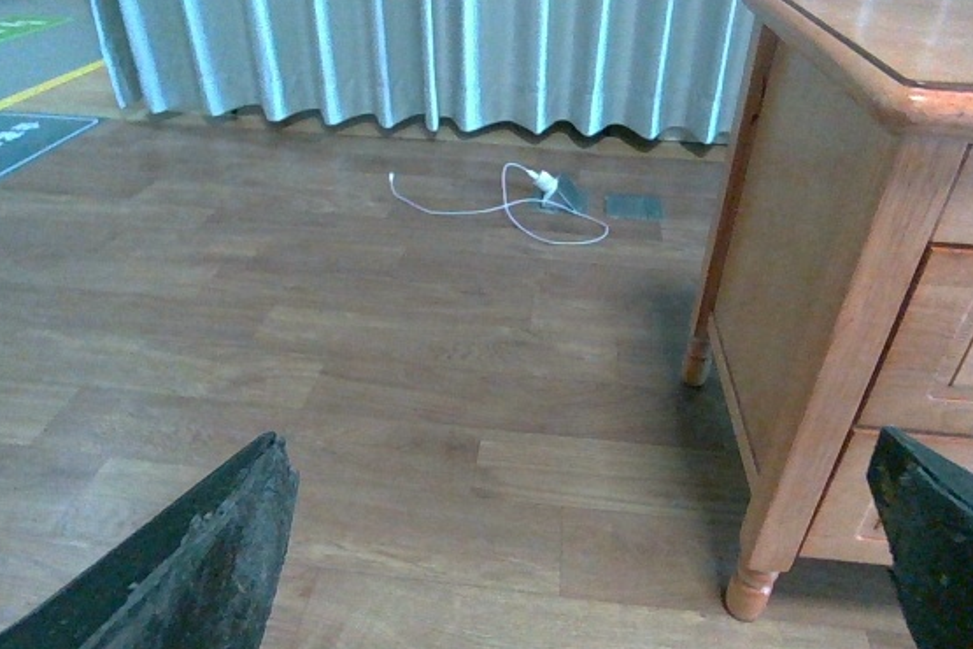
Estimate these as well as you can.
claw tip to the wooden nightstand @ (884,267) distance - 41.1cm
